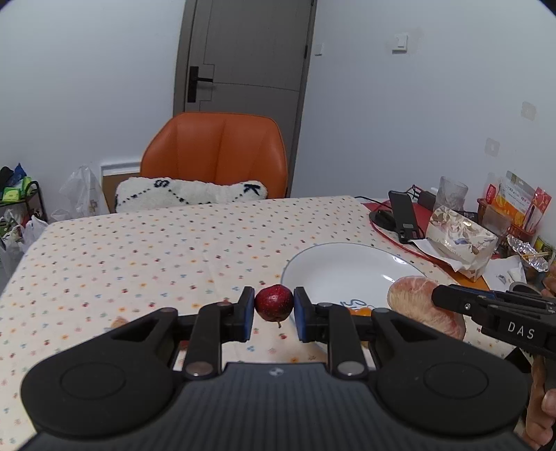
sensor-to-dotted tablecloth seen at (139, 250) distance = 35.0 centimeters
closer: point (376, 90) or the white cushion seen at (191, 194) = the white cushion seen at (191, 194)
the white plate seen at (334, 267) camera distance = 34.1 centimeters
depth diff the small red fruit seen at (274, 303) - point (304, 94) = -150.0 centimeters
